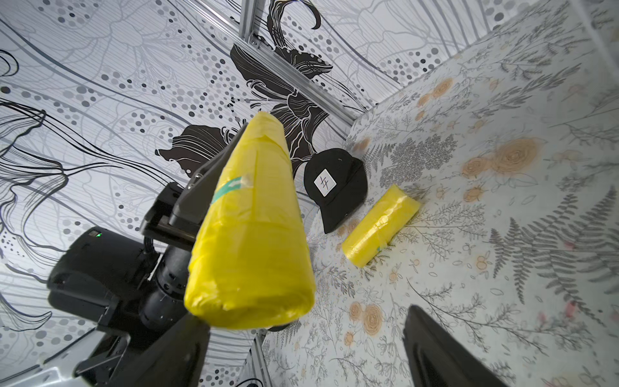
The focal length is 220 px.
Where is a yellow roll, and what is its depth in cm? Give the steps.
Position in the image: (394, 210)
Opposite edges: (349, 260), (407, 195)
Size in pixels = sqrt((407 - 349)**2 + (260 - 195)**2) = 87 px
Actual size ~ 13.3 cm
Depth = focal length * actual size / size in pixels = 220 * 13.3 / 87 = 33.6 cm
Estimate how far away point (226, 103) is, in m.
0.651
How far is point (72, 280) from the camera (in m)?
0.183
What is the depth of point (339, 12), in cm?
49.0
